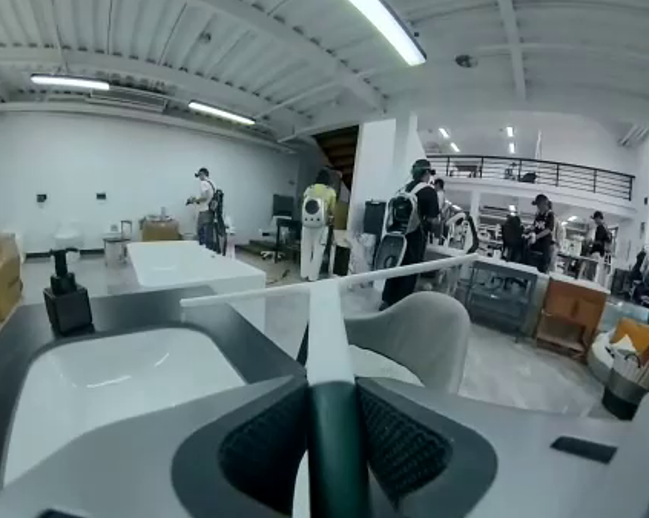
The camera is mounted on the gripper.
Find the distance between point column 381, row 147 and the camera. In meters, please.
I'd say 3.90 metres.
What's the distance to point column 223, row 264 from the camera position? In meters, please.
1.70 metres.
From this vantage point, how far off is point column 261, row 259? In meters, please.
It's about 4.66 metres away.
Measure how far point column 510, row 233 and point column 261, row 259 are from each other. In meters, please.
They're about 4.56 metres apart.
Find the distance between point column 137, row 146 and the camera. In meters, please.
Maybe 3.49 metres.
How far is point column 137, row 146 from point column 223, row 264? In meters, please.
Close to 3.94 metres.
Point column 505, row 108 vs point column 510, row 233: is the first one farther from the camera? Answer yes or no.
No.
